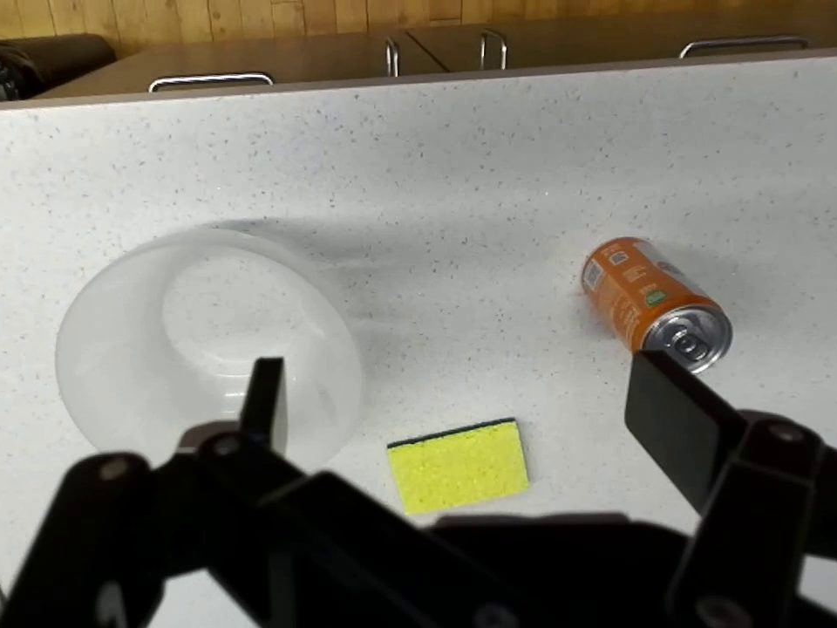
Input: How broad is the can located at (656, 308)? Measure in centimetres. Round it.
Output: roughly 6 cm
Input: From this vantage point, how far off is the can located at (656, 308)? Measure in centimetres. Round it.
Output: roughly 38 cm
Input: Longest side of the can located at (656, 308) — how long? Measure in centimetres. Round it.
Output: roughly 11 cm
